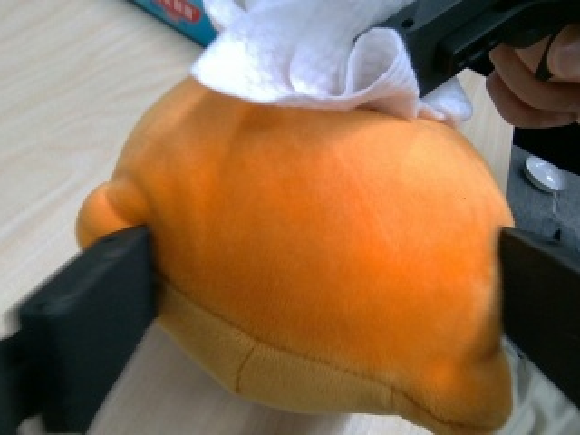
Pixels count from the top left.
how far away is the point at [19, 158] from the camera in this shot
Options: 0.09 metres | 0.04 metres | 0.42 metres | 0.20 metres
0.20 metres
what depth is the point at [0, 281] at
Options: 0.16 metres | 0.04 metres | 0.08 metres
0.16 metres
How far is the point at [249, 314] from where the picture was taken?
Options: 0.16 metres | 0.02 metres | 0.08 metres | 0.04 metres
0.08 metres
